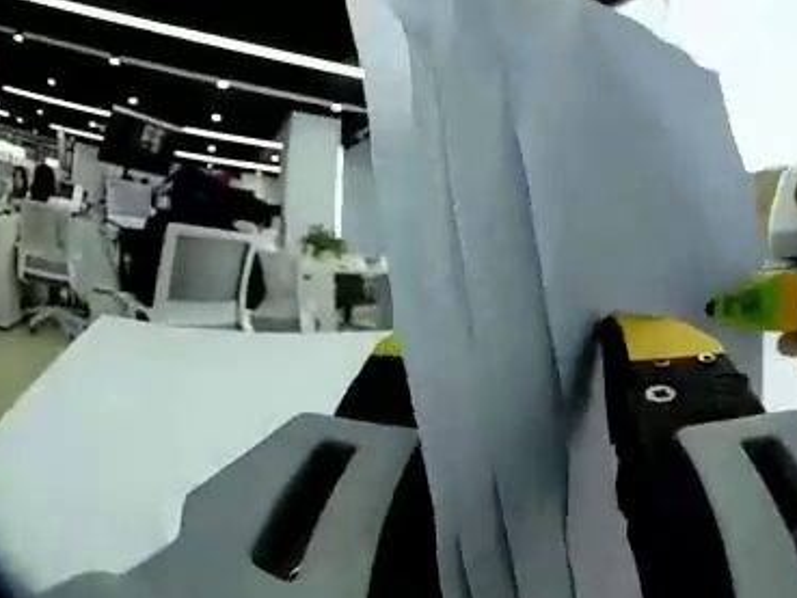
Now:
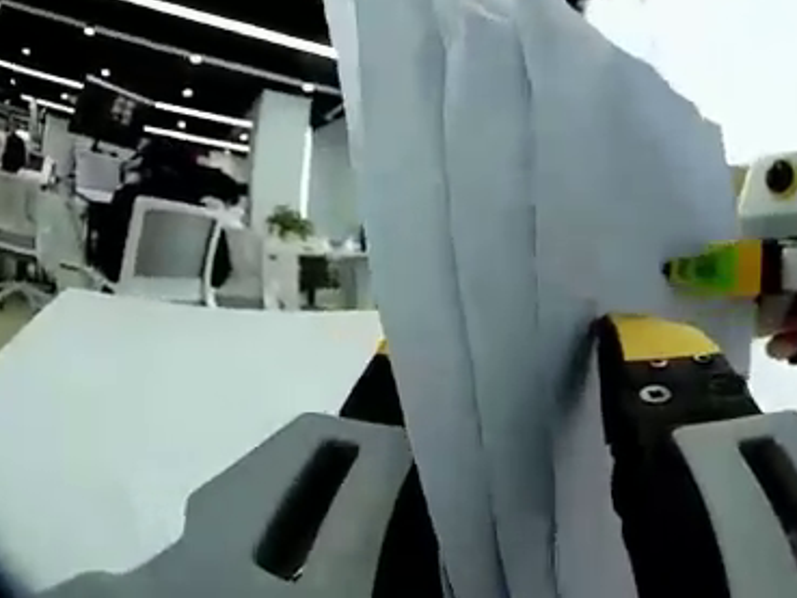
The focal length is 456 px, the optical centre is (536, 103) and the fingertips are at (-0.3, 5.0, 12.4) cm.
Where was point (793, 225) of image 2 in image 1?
out of view
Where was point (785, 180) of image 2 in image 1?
out of view
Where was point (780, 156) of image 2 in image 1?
out of view
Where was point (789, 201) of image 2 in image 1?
out of view
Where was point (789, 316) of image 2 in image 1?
out of view
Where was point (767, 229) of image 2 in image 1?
out of view
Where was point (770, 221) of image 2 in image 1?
out of view
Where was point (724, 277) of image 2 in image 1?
[767, 309]
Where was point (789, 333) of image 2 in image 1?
out of view
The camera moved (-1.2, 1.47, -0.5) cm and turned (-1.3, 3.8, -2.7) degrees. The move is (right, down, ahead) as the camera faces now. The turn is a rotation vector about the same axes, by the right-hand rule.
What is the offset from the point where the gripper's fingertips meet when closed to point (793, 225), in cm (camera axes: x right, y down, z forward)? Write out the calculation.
Match in image 1: out of view, so can't triangulate
Depth ≈ 26.4 cm
Right of the camera ≈ 17.3 cm
Down from the camera ≈ 8.2 cm
From the fingertips = (right, down, depth) − fingertips = (17.3, 8.2, 26.4) − (-0.3, 5.0, 12.4) = (17.6, 3.2, 14.0) cm
Would the fingertips close on that exact spot? no
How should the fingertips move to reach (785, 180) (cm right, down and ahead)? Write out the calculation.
Match in image 1: out of view, so can't triangulate
Depth ≈ 28.2 cm
Right of the camera ≈ 17.4 cm
Down from the camera ≈ 5.4 cm
From the fingertips = (right, down, depth) − fingertips = (17.4, 5.4, 28.2) − (-0.3, 5.0, 12.4) = (17.7, 0.4, 15.8) cm
Would the fingertips close on that exact spot? no
